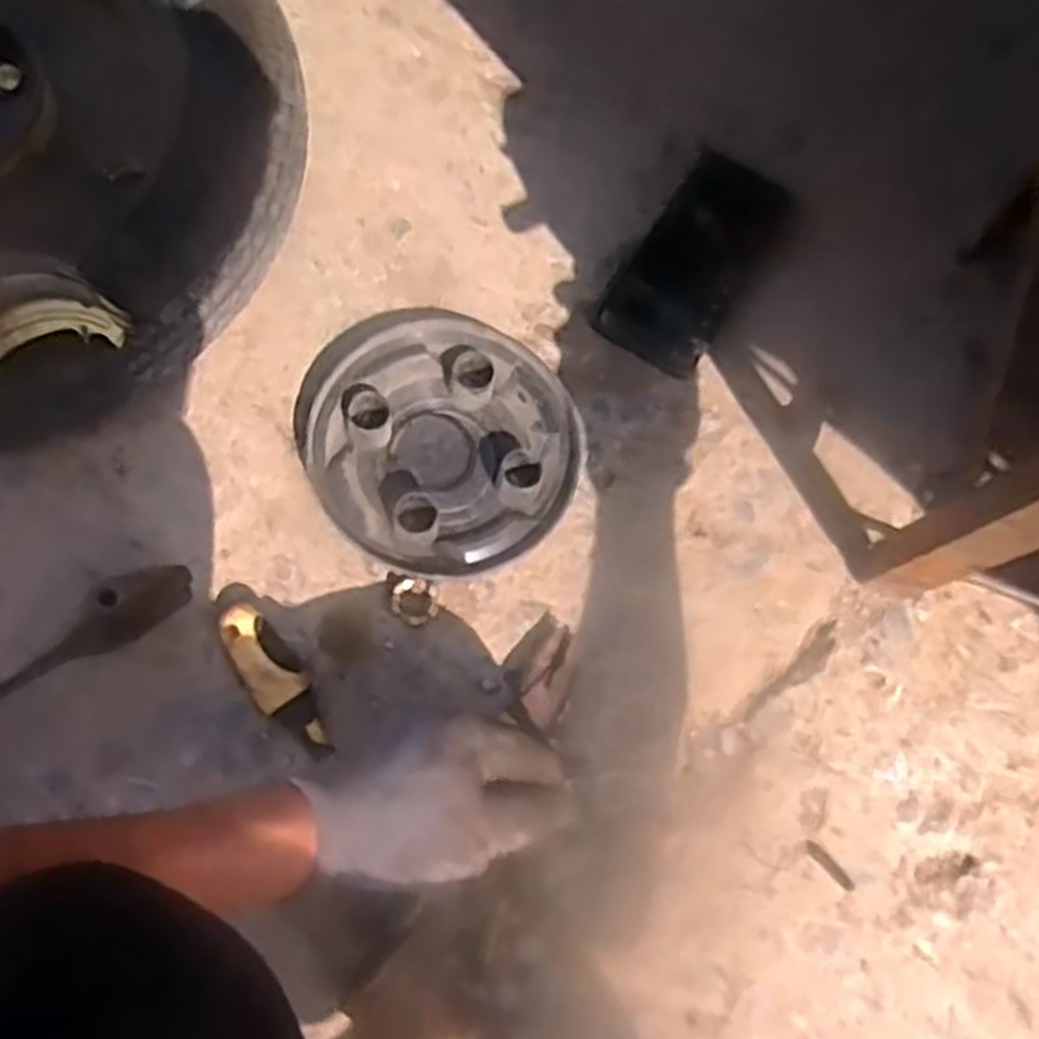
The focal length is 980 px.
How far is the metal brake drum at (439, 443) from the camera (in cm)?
61.5
